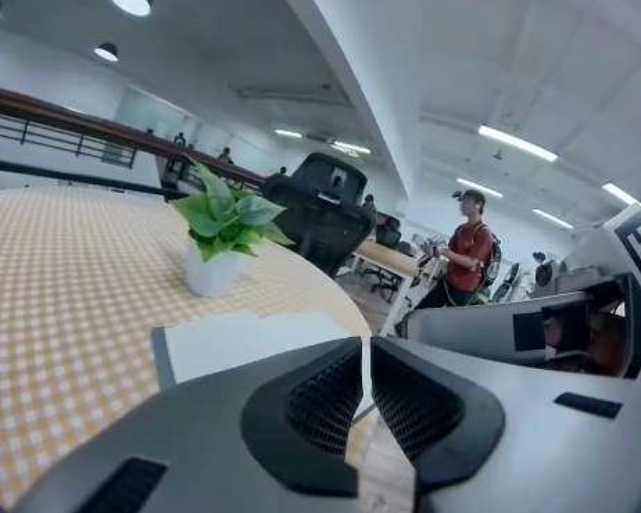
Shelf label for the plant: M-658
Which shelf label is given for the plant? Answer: M-658
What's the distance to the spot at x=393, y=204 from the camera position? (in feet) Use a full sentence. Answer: The spot at x=393, y=204 appears at a camera distance of 17.8 feet.
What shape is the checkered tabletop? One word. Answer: Round
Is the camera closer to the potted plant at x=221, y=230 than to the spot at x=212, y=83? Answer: Yes.
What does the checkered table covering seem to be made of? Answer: Fabric or cloth
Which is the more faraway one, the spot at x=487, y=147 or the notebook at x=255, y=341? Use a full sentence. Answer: As for the spot at x=487, y=147 and the notebook at x=255, y=341, the farther away is the spot at x=487, y=147.
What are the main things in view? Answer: Potted plant, open book, table, chairs, people, gripper, ceiling lights
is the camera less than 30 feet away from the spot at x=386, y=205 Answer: Yes.
